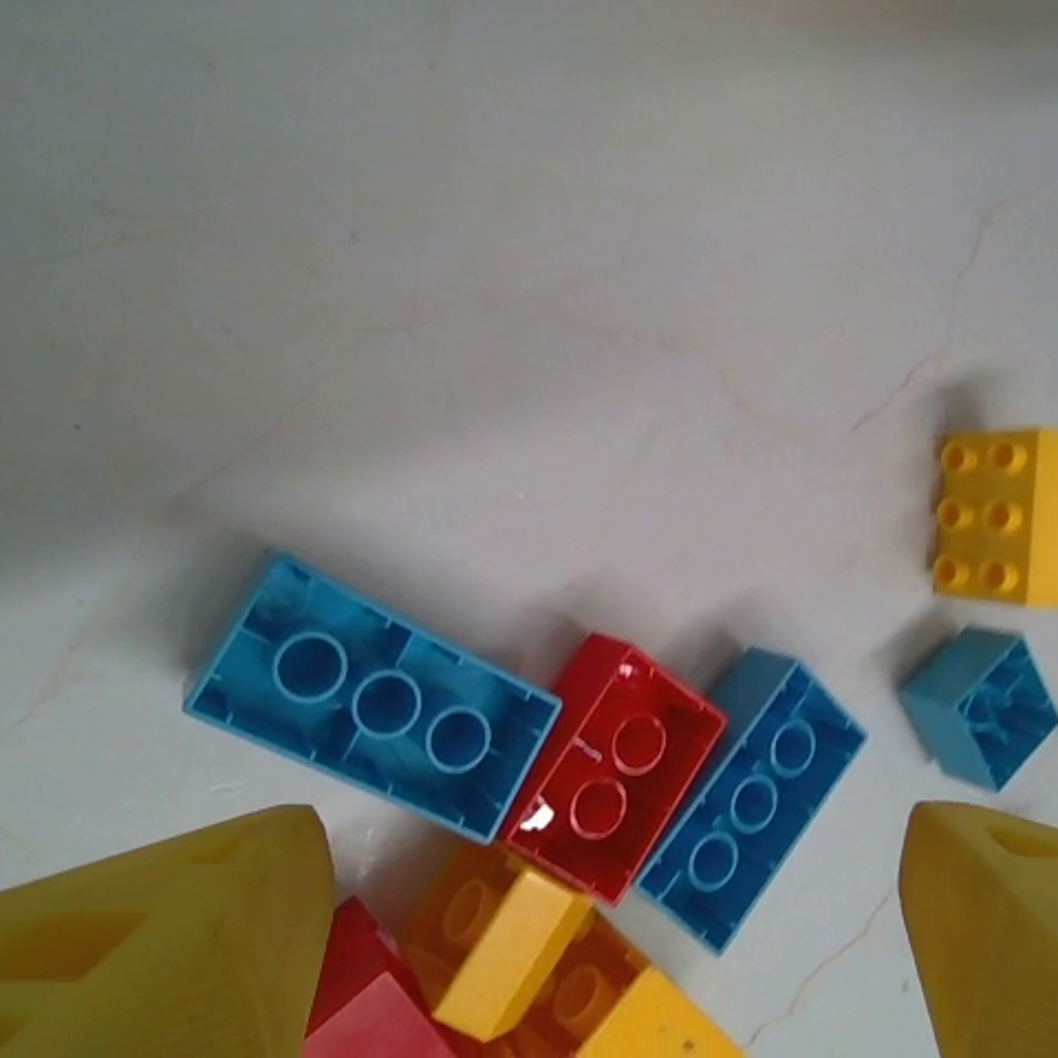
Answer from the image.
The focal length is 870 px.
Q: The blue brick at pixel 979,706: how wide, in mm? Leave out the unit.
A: 39
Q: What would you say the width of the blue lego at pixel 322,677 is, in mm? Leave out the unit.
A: 30
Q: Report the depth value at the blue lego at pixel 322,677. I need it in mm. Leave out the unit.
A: 158
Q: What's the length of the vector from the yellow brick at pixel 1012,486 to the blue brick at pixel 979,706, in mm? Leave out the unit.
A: 65
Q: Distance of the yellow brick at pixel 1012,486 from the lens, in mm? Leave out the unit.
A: 230
